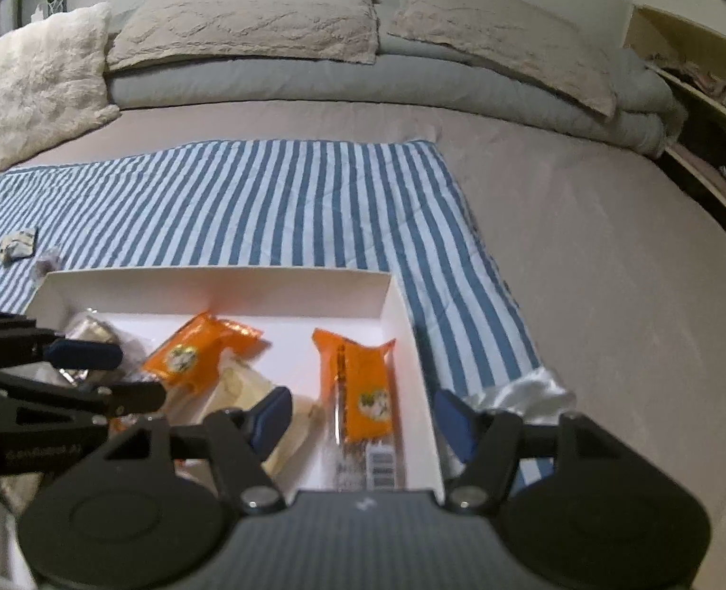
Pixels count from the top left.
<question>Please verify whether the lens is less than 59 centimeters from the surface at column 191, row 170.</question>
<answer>Yes</answer>
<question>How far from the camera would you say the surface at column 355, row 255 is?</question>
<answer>35.8 centimeters</answer>
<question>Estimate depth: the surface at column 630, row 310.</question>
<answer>36.9 centimeters</answer>
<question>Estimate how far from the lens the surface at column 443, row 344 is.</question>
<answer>28.8 centimeters</answer>
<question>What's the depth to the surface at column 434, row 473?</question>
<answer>17.0 centimeters</answer>
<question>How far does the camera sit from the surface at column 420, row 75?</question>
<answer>74.7 centimeters</answer>
